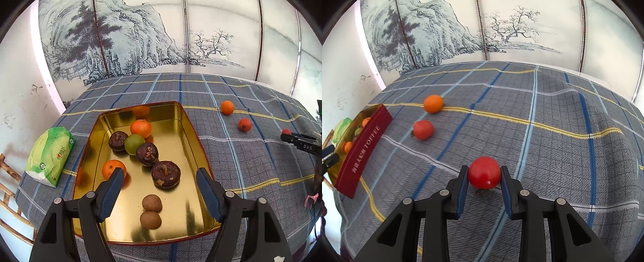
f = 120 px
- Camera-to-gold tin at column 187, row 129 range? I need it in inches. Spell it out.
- Eight inches.
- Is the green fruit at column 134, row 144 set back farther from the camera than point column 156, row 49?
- Nope.
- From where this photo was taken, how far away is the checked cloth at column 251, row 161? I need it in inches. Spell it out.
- Seven inches.
